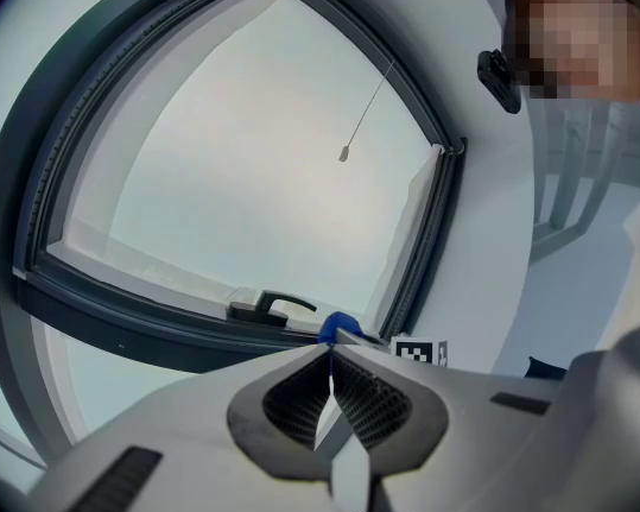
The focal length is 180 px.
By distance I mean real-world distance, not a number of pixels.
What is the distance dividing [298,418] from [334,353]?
41mm

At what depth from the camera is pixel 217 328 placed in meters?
0.26

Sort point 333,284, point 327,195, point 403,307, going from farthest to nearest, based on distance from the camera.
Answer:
point 403,307 → point 333,284 → point 327,195

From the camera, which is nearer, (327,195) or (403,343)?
(403,343)

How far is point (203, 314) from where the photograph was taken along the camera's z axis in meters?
0.25

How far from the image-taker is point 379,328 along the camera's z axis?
1.723 feet

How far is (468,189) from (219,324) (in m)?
0.80

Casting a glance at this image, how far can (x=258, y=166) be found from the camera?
0.29m

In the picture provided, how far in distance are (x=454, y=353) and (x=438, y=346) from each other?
0.31 metres

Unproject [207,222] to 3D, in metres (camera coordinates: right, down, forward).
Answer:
(-0.189, -0.055, 0.272)

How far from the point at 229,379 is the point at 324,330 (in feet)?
0.93

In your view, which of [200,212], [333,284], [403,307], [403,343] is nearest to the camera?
[403,343]

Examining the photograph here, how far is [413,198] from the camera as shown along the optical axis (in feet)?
1.77

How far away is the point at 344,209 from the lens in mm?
411

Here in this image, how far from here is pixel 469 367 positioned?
0.33 meters

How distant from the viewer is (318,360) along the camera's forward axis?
0.295 ft

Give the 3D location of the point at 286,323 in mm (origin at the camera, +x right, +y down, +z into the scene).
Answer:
(-71, 143, 363)

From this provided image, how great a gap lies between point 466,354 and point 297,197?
573 millimetres

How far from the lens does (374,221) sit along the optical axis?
46.9 centimetres

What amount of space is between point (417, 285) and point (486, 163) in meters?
0.53

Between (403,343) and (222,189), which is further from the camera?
(222,189)

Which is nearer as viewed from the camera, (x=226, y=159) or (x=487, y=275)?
(x=226, y=159)

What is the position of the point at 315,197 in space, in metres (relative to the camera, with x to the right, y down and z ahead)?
(-0.011, -0.122, 0.366)
